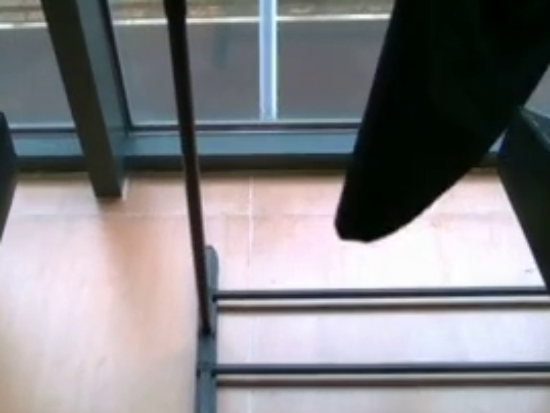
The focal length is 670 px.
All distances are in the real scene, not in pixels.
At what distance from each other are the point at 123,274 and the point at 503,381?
717mm

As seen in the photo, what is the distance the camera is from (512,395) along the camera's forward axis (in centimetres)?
121.6

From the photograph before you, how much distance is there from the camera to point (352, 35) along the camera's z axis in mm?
1332

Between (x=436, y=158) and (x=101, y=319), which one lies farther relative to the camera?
(x=101, y=319)

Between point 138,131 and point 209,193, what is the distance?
218 millimetres

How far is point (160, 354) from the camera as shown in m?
1.225

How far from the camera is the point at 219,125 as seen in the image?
1487 millimetres

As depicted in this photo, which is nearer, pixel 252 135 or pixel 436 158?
pixel 436 158

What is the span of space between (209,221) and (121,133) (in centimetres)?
26.8

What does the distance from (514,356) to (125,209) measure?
789mm

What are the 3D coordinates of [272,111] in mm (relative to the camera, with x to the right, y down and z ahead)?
(-8, -212, 1482)

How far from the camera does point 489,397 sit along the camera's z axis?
121.2 centimetres

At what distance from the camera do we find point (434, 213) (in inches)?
55.42

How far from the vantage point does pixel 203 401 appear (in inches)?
45.74

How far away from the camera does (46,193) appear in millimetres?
1401

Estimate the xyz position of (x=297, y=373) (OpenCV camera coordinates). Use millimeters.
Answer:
(35, 291, 1209)

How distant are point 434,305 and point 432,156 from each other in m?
0.635

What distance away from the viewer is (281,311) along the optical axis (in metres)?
1.274

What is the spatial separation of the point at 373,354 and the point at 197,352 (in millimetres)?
314

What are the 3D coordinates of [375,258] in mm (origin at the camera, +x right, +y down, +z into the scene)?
(190, 99, 1338)
